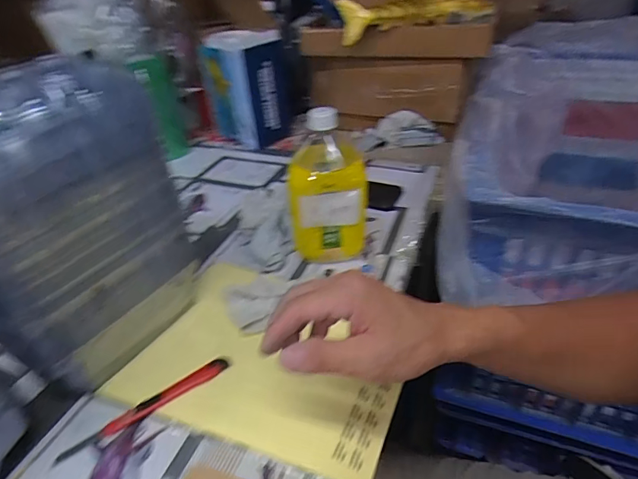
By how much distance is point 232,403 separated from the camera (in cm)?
40.0

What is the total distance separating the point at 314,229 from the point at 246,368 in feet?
0.633

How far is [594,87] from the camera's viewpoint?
1022 mm

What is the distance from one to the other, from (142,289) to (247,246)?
7.61 inches

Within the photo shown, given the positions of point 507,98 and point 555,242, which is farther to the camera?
point 507,98

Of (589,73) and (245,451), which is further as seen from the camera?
(589,73)

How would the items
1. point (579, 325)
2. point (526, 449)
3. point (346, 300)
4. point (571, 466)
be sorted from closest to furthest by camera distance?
point (346, 300) → point (579, 325) → point (571, 466) → point (526, 449)

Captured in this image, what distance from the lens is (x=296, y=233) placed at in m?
0.546

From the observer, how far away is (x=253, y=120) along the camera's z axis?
89.0cm

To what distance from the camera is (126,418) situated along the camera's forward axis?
0.396m

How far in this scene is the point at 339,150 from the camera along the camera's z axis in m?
0.515

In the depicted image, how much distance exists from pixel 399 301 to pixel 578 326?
0.159 m

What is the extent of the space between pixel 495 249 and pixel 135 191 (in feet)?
1.437

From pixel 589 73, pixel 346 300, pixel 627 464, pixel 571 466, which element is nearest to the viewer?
pixel 346 300

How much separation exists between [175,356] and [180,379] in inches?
1.48

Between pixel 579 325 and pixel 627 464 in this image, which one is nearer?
pixel 579 325

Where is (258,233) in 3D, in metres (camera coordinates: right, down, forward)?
(-0.089, -0.008, 0.610)

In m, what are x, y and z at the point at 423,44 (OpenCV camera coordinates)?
(0.211, -0.394, 0.837)

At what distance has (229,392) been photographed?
41.0 centimetres

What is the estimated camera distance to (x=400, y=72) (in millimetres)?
831

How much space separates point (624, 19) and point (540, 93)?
40.4 cm

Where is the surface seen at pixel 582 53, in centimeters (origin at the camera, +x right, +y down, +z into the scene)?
(64.0, -45.0, 100.5)

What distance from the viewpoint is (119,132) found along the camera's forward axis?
36.1 cm
